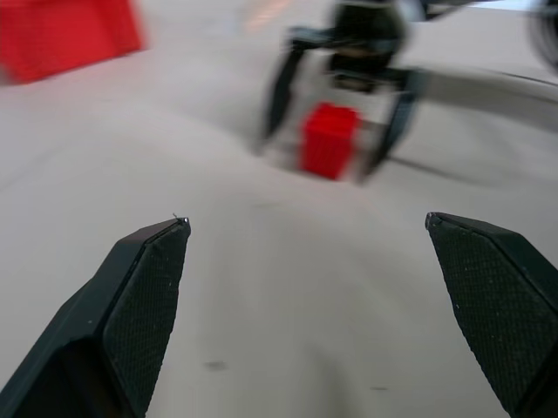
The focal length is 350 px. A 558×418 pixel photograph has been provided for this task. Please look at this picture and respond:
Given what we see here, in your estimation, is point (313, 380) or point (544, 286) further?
point (313, 380)

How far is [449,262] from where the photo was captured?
91 mm

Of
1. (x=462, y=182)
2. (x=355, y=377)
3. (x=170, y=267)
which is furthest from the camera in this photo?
(x=462, y=182)

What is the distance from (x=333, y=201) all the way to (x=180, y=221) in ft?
0.444

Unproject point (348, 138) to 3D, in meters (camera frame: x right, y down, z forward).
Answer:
(0.043, -0.045, 0.214)

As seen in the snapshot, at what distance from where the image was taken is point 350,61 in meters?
0.243

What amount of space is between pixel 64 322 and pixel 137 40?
0.401m

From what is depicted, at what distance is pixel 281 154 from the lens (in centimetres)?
25.3

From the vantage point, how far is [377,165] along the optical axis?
0.230m

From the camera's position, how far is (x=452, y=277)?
8.9 cm

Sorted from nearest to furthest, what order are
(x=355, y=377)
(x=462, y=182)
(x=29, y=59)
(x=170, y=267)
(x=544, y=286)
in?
(x=544, y=286) < (x=170, y=267) < (x=355, y=377) < (x=462, y=182) < (x=29, y=59)

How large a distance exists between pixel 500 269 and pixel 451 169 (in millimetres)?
189

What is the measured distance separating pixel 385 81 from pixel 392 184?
7.2 cm

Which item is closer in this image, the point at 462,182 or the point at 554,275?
the point at 554,275

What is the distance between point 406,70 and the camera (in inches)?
9.07

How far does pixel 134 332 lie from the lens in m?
0.065

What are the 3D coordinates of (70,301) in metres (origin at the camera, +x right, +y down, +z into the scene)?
(-0.038, 0.017, 0.062)

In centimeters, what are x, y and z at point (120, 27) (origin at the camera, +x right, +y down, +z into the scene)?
(-16.7, -19.4, 35.9)

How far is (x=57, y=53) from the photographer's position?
335mm

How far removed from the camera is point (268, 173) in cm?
23.8

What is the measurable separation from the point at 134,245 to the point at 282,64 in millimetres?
212

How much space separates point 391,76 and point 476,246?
0.187 meters

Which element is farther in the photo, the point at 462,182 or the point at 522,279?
the point at 462,182
